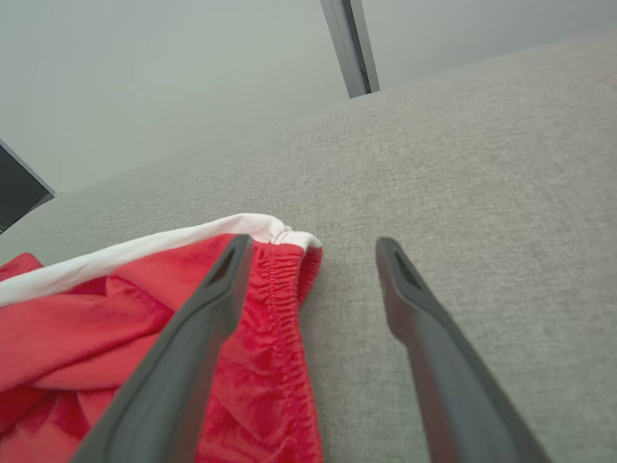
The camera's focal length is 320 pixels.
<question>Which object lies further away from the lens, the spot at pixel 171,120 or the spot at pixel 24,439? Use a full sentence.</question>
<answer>Of the two, the spot at pixel 171,120 and the spot at pixel 24,439, the farther is the spot at pixel 171,120.</answer>
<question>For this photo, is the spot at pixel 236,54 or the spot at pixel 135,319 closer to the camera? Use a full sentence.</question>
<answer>In this photo, of the spot at pixel 236,54 and the spot at pixel 135,319, the one closer to the camera is the spot at pixel 135,319.</answer>
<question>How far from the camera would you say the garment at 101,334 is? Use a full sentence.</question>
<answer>From the lens, the garment at 101,334 is about 14.1 centimeters away.</answer>
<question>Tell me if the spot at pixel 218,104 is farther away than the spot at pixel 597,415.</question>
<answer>Yes</answer>
